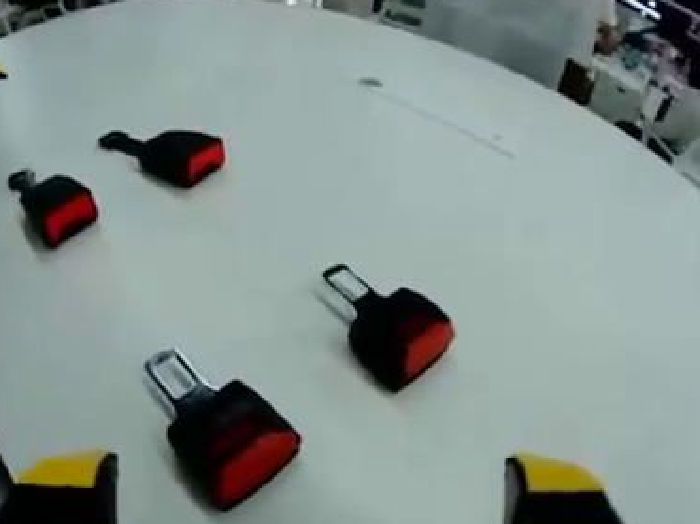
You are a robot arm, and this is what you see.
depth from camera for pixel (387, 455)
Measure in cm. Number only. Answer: 18.6
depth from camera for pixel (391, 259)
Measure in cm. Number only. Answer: 29.2
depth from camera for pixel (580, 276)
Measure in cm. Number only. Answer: 32.8
